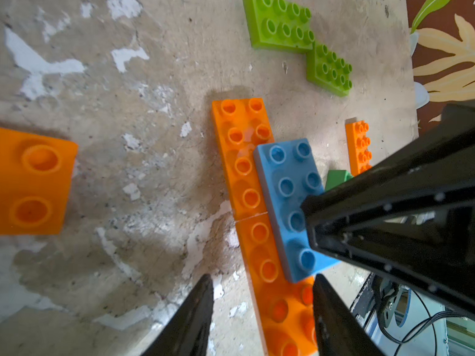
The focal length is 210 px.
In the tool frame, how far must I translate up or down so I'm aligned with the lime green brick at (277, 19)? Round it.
It's 11 cm up.
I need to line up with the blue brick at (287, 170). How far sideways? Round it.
1 cm to the right, approximately.
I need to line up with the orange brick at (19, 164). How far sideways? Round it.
8 cm to the left, approximately.
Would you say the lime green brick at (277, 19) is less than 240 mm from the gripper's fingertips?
yes
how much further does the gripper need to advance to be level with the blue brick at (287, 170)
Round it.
Approximately 3 cm.
